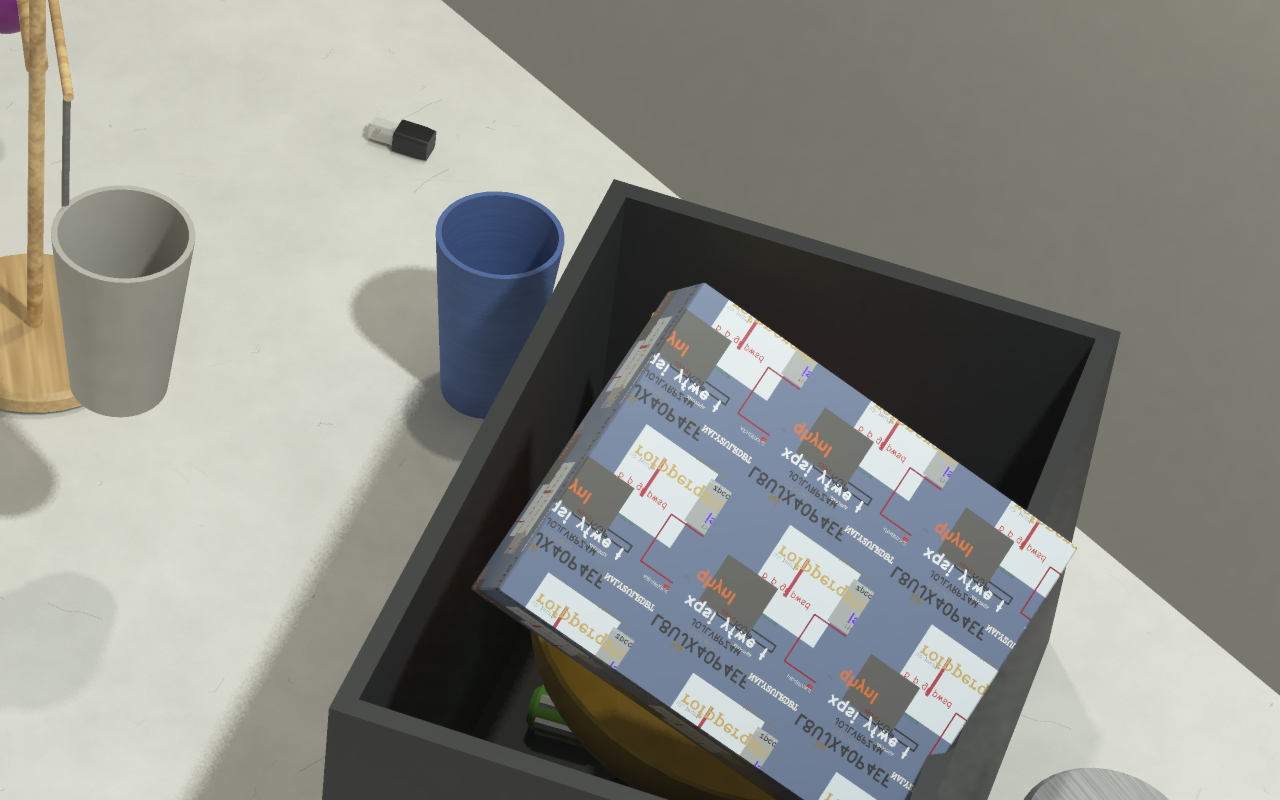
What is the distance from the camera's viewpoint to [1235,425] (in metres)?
2.885

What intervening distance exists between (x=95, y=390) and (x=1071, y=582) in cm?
52.8

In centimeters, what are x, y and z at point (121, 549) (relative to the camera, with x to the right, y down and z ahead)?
(-26.5, 7.6, 239.2)

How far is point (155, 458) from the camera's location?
8.008 feet

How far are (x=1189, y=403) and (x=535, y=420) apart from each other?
0.778m

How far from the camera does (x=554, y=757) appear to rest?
7.598ft

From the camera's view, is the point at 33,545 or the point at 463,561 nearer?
the point at 463,561

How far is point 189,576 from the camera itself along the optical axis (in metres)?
2.383

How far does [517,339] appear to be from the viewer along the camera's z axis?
8.010ft

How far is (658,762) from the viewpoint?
2168 millimetres

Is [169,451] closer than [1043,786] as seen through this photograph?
No

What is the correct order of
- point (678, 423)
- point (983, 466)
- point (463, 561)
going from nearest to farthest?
point (678, 423) < point (463, 561) < point (983, 466)

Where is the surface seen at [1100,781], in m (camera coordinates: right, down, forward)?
(0.226, 0.187, 2.296)

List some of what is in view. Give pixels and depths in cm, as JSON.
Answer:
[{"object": "cup", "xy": [490, 290], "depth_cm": 240.8}, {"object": "box", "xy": [773, 561], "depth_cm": 203.7}]

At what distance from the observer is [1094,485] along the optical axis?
118.93 inches

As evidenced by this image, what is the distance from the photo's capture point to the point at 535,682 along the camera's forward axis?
235.0 centimetres

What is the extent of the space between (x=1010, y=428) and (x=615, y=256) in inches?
8.37

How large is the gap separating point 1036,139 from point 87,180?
644mm
